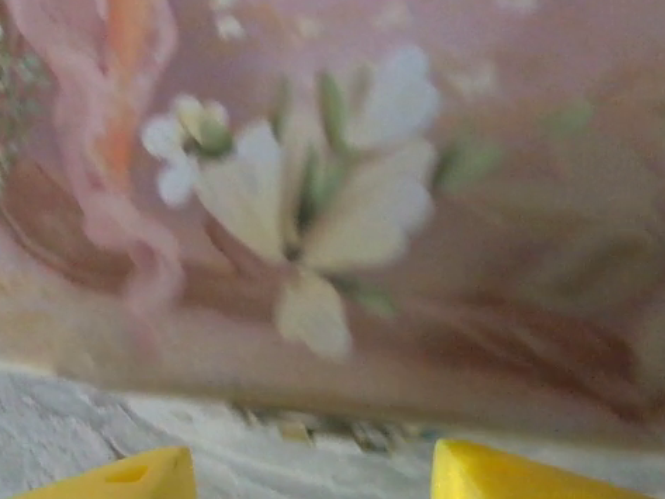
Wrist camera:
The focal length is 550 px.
Q: Camera distance of the surface at (x=26, y=307) (mm)?
A: 68
Q: Identify whichever of the surface at (x=0, y=246) and the surface at (x=522, y=453) lies farther from the camera.
A: surface at (x=522, y=453)
Q: what is distance of the surface at (x=107, y=26) to the camera
Report lengths in mm.
A: 68
Q: distance the surface at (x=234, y=495) and the surface at (x=0, y=246)
Report lengths in mm.
A: 103
Q: Let me know the depth of the surface at (x=234, y=495). Report lengths in mm.
A: 146
Q: What's the range from the camera to the surface at (x=491, y=491) (mm)?
A: 73
Q: Please tell me the depth of the surface at (x=401, y=165) as seen from the camera. Report lengths in mm.
A: 55
